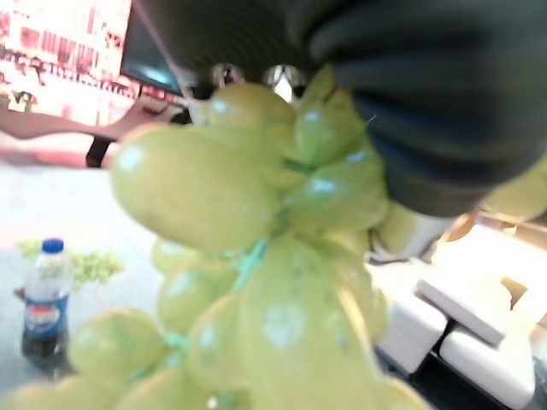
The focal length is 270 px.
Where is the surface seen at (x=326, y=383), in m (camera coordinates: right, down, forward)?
(0.010, 0.035, 0.056)

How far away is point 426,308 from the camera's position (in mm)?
1229

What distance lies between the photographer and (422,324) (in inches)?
45.39

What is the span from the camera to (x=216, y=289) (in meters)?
0.06

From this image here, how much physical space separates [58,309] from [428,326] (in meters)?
1.28

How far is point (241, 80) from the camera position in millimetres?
72

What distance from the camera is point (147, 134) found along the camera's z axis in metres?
0.06

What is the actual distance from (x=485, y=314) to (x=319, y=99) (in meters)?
1.47

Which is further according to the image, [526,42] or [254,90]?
[254,90]

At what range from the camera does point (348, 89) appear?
0.06 m

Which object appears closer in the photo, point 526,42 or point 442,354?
point 526,42

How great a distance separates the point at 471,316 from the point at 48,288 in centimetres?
143.3

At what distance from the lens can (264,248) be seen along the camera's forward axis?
0.179 feet

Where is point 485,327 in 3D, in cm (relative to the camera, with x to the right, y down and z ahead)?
(87.8, 45.3, 110.6)

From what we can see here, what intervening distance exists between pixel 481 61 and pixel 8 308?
2.367ft

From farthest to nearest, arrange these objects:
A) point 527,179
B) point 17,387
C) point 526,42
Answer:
1. point 17,387
2. point 527,179
3. point 526,42

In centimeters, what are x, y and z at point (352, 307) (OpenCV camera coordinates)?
(1.3, 1.5, 4.6)

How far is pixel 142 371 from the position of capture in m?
0.06

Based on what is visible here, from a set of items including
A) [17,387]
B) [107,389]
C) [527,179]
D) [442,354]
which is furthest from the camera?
[442,354]

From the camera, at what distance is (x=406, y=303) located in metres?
1.21

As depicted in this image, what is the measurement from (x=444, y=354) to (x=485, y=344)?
0.542 ft

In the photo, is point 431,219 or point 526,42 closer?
point 526,42

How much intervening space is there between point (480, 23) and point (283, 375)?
2.53 inches
